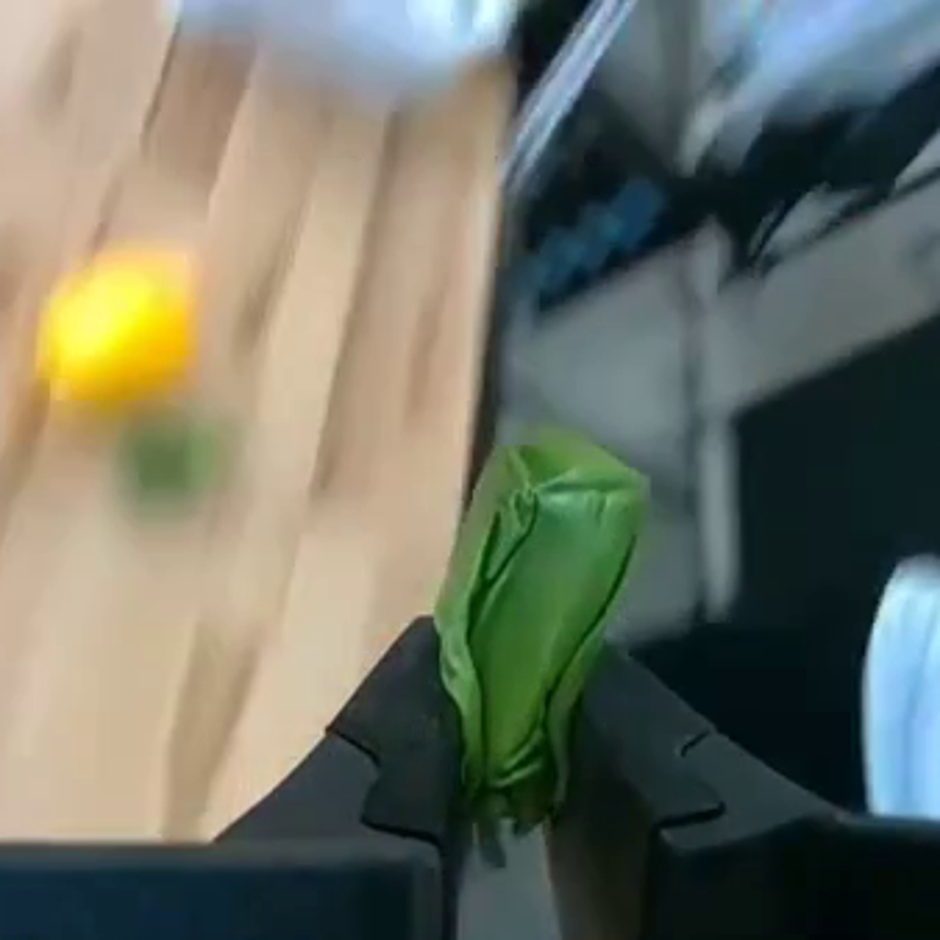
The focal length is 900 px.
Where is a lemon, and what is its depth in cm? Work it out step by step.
Location: (118, 318)
Opposite edges: (43, 330), (193, 330)
Size in the image = 193 − 43 = 150 px
Physical size ≈ 5.5 cm
Distance from the camera = focal length × physical size ÷ size in the image = 900 × 5.5 ÷ 150 = 33.0 cm
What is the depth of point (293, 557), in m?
0.408
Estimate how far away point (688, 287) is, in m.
2.448
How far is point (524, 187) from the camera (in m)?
0.624
